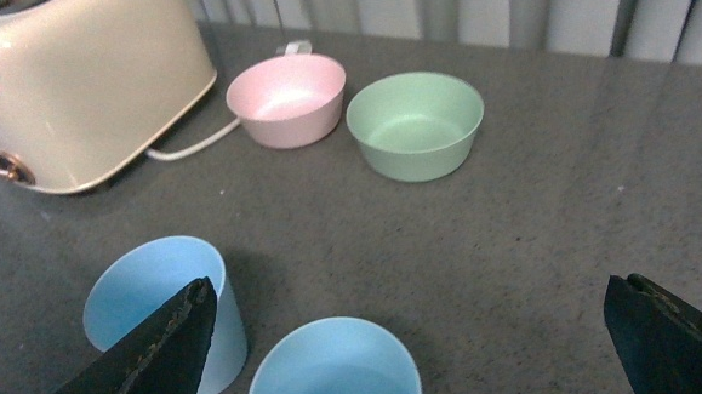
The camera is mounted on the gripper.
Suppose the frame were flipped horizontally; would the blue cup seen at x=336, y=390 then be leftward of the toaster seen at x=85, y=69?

yes

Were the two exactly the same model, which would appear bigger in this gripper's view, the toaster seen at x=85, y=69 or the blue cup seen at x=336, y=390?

the blue cup

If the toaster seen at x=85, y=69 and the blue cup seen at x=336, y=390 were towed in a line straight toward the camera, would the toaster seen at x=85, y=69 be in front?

no

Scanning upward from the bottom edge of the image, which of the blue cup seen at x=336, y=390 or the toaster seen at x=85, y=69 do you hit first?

the blue cup

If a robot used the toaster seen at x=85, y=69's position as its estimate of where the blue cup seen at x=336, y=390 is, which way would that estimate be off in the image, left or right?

left

